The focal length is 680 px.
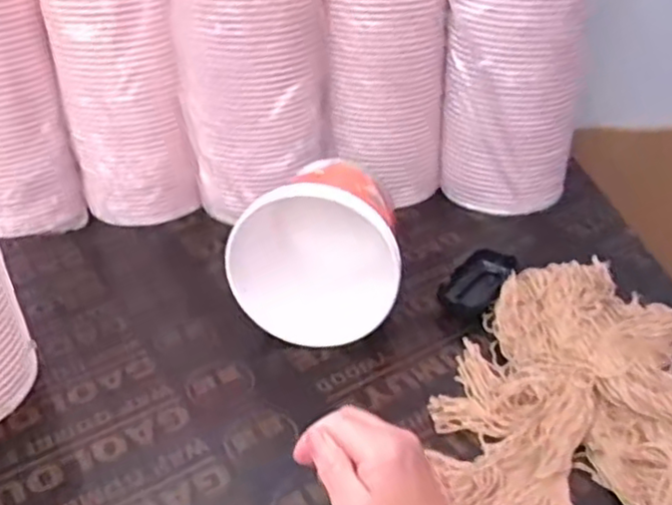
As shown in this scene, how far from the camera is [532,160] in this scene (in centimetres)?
83.4

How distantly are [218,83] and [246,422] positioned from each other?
398 millimetres

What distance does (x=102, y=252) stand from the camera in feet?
2.850

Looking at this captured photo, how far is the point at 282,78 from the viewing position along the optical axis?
0.790m

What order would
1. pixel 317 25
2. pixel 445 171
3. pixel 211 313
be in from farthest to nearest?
pixel 445 171 > pixel 317 25 > pixel 211 313

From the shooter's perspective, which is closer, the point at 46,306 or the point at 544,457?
the point at 544,457

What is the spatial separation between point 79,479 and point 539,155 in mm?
613

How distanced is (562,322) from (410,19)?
1.308ft

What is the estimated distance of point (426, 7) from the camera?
79.2 centimetres

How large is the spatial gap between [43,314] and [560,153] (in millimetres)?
626

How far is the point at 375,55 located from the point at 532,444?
0.484 m

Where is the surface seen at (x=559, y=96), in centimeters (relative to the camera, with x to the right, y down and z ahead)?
(25.2, -17.6, 77.0)

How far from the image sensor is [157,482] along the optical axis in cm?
54.3

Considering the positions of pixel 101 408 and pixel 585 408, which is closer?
pixel 585 408

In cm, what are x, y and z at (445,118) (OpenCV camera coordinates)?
(14.1, -17.4, 88.2)

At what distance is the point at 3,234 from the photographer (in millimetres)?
882

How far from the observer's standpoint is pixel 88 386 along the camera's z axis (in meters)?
0.639

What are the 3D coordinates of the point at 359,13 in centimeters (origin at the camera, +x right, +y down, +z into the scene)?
(2.6, -27.5, 78.4)

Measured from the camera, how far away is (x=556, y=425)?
1.814 ft

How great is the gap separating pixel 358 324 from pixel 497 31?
14.43 inches

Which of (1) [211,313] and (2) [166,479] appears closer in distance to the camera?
(2) [166,479]

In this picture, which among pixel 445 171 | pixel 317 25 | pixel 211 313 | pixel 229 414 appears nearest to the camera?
pixel 229 414

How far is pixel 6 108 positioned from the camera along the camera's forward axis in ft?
2.661
